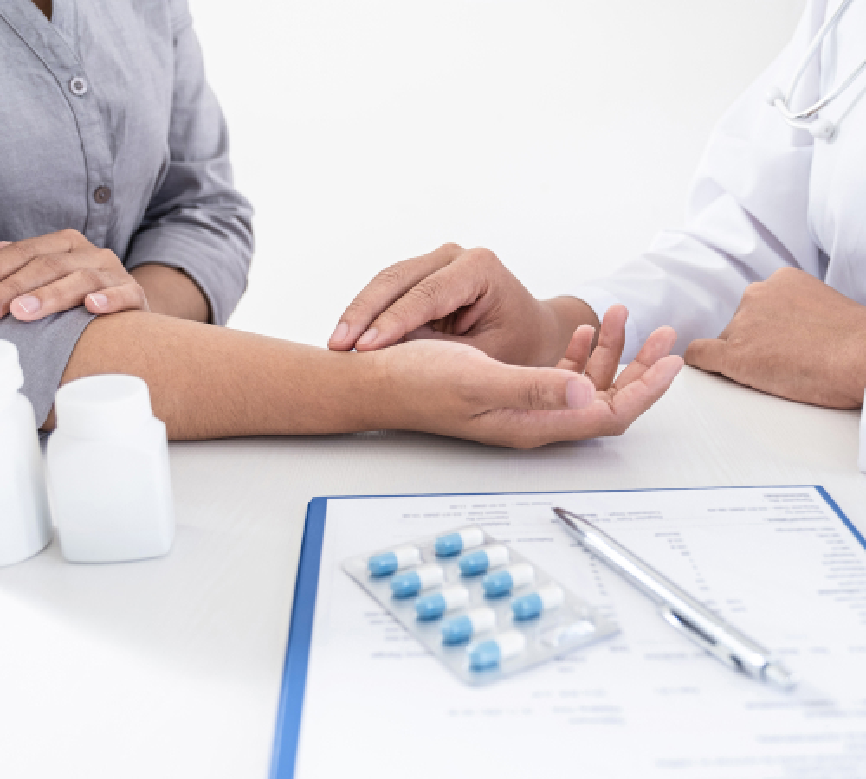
Input: How far is the ballpoint pen at pixel (681, 606) to the blister pack of pills at pixel (478, 603) in m?
Output: Approx. 0.073 m
Input: Give me the depth of the bottle cap at pixel (103, 405). Give it in m.
Output: Approx. 0.461 m
Input: The small white bottle at pixel (109, 473) is how far from the surface at (32, 469) in m?
Output: Approx. 0.037 m
Input: distance camera the pen clip at pixel (698, 637)
Give it in m.
Output: Approx. 0.440 m
Input: Along the viewing direction, how far away is the small white bottle at pixel (109, 473) in m?
Output: Approx. 0.475 m
Input: Camera distance of the surface at (63, 665) in m?
Output: Approx. 0.444 m
Input: How far are the blue and white capsule at pixel (496, 650) and the bottle cap at pixel (103, 405) from each other in m?
Output: Approx. 0.168 m
